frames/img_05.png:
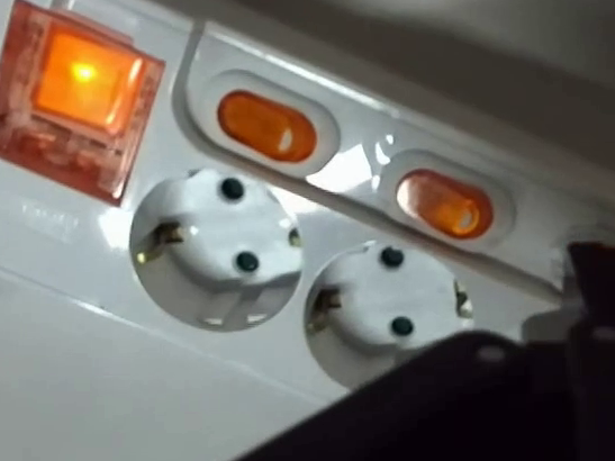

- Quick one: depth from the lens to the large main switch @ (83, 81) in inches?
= 7.3
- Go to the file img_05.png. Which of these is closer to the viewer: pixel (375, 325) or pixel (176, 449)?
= pixel (375, 325)
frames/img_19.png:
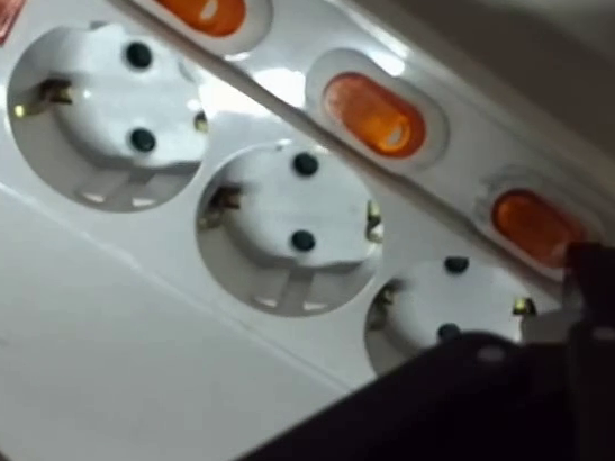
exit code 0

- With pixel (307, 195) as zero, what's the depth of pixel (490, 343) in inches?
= -2.7
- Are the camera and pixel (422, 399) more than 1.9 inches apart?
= yes
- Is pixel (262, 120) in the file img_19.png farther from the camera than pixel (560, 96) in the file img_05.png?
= no
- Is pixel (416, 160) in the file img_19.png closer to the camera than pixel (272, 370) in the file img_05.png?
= yes
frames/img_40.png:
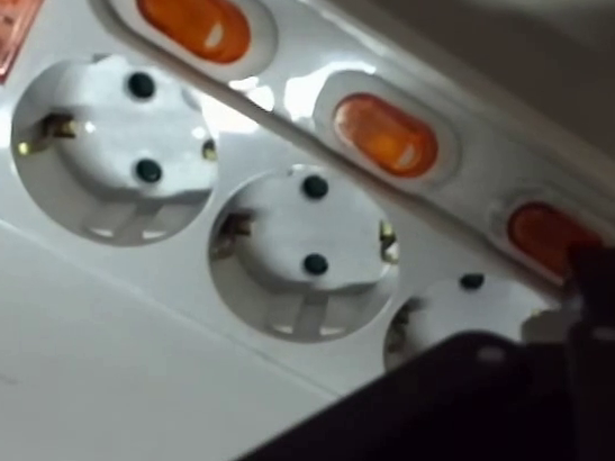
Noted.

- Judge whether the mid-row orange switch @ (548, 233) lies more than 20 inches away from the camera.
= no
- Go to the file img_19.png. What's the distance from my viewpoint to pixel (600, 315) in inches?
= 5.1
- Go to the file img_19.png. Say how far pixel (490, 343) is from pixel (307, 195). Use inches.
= 3.0
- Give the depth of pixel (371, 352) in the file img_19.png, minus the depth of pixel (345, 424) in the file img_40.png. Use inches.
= 3.5
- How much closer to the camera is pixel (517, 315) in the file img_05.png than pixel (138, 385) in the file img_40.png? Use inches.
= 2.2
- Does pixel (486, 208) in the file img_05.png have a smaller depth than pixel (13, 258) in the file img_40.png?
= yes
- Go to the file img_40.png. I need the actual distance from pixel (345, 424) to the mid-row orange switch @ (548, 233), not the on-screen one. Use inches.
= 3.3
